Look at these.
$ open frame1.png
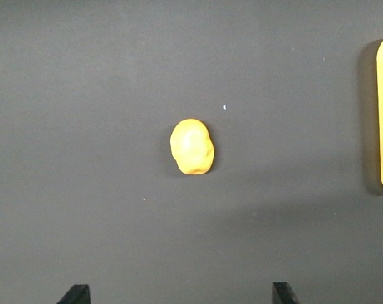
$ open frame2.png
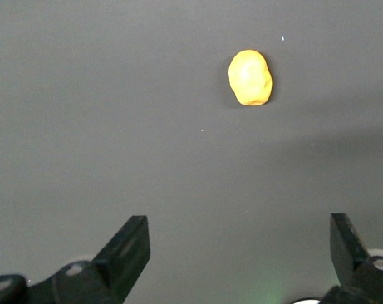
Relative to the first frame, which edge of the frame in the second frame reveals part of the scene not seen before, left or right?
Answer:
left
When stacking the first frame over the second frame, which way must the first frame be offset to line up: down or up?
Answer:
up
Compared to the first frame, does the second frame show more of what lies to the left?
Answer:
yes
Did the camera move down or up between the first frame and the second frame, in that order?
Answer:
down
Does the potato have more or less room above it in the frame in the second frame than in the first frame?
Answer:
less
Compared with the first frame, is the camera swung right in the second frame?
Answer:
no
